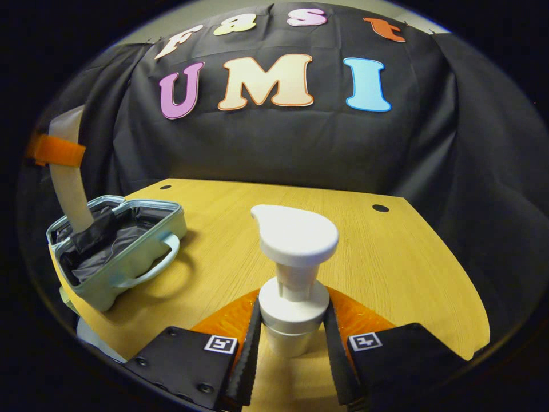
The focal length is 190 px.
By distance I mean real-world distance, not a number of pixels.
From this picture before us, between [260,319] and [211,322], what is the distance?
0.033 meters

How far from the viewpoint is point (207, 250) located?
0.350m

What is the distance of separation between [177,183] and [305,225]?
82.7 cm

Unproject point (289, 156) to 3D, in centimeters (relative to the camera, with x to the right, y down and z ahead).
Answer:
(5.6, -21.6, 67.8)

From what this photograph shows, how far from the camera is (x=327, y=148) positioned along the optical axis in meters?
0.631

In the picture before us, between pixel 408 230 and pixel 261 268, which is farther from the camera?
pixel 408 230

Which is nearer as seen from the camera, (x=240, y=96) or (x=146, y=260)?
(x=146, y=260)

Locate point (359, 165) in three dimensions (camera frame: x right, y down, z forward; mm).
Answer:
(321, -181, 629)

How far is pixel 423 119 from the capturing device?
19.05 inches

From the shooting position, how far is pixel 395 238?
14.39 inches

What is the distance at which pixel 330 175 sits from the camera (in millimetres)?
675

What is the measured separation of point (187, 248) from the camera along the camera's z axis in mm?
354

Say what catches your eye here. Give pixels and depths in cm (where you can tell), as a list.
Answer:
- white pump bottle (292, 269): 8.1 cm
- open pale blue suitcase (117, 256)
- light wooden table (384, 269): 27.7 cm

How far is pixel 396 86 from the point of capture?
17.79 inches

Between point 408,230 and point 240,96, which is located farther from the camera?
point 240,96

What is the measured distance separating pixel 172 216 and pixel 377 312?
1.366 feet

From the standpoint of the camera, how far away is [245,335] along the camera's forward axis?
0.075 metres

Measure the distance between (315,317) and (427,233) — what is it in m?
0.484
